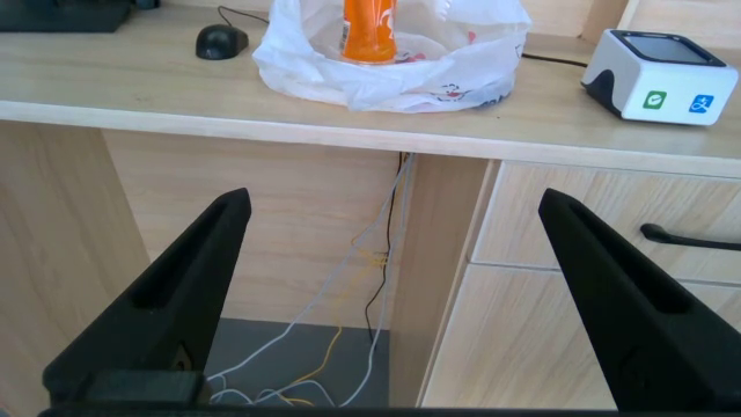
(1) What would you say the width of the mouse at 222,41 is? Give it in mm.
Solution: ~65 millimeters
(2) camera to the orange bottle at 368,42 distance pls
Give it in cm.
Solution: ~42.2 centimeters
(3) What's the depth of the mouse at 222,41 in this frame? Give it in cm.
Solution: ~46.7 centimeters
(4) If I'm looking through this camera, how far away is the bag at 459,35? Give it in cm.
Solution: ~48.8 centimeters
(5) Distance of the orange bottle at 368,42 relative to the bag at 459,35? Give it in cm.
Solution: ~14.1 centimeters
